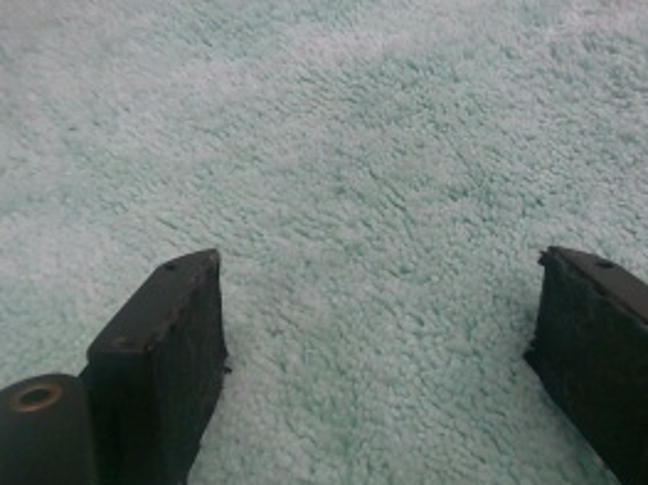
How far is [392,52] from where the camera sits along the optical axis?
0.148m

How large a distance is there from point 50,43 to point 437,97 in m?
0.118

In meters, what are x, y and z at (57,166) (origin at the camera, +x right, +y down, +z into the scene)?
(-0.062, -0.018, 0.126)

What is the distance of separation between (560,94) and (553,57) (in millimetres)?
14

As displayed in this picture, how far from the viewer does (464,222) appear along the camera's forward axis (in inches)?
4.26

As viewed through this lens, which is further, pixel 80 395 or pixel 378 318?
pixel 378 318

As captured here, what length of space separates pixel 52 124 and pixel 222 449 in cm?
10.5

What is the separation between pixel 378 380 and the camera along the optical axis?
3.62 inches

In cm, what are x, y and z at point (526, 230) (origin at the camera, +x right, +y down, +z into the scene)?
(4.1, -0.2, 10.7)

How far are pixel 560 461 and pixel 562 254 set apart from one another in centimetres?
3.4

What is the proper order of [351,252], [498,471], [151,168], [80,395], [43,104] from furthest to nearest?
[43,104] → [151,168] → [351,252] → [498,471] → [80,395]

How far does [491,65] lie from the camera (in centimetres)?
14.0

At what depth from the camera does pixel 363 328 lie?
96 millimetres

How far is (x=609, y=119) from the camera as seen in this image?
124 millimetres

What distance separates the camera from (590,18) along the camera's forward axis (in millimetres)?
147

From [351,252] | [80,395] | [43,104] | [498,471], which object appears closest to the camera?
[80,395]

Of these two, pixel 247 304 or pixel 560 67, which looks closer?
pixel 247 304

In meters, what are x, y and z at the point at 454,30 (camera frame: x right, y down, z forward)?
(0.037, -0.060, 0.153)

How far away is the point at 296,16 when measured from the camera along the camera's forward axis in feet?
0.539

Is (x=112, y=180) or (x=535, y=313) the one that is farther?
(x=112, y=180)

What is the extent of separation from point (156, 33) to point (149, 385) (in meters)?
0.132

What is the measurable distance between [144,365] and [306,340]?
3.6 cm

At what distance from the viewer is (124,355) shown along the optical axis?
0.065 m
